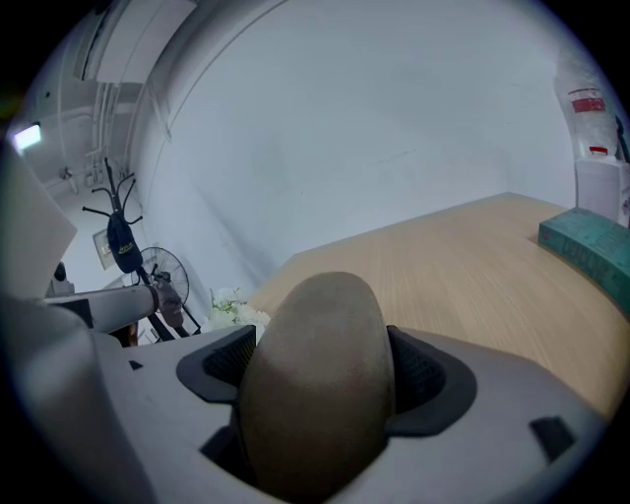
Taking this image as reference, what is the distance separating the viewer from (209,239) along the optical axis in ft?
3.591

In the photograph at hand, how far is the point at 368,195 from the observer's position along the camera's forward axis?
561mm

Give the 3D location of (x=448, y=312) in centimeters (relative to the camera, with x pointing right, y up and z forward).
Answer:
(17.5, -7.9, 15.2)

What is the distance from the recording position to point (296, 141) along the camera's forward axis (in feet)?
1.839

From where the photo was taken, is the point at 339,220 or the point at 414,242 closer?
the point at 414,242

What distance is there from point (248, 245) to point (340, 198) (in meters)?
0.670

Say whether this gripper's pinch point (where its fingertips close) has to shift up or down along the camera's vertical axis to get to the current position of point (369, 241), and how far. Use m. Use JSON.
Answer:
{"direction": "up", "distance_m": 0.093}

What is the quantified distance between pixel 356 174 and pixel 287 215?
37.9 centimetres

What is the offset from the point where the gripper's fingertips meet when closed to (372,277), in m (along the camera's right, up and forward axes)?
(0.129, 0.000, 0.206)

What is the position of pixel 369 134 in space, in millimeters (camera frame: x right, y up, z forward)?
(200, 449, 458)

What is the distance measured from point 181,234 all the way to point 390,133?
196.1cm

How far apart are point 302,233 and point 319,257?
21.5 cm

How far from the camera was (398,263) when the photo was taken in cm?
31.2

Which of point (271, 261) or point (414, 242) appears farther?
point (271, 261)

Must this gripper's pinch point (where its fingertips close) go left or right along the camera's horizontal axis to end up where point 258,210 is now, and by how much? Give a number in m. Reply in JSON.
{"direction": "left", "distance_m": 0.320}

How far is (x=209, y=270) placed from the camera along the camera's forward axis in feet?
4.331

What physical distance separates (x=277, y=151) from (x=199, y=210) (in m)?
0.862

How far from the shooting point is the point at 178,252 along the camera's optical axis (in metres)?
1.517

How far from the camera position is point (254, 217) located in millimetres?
818

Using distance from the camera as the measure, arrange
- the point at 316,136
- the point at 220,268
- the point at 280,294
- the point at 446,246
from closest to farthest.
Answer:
the point at 446,246, the point at 280,294, the point at 316,136, the point at 220,268

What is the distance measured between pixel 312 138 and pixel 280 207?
0.358 meters

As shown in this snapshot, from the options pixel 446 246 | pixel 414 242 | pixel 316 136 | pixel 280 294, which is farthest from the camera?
pixel 316 136

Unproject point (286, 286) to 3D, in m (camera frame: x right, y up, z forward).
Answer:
(-0.094, -0.108, 0.460)

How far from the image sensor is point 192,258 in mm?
1388

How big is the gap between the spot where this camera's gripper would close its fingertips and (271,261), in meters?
0.863

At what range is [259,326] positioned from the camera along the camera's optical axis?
0.255 m

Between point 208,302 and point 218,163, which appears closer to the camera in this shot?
point 218,163
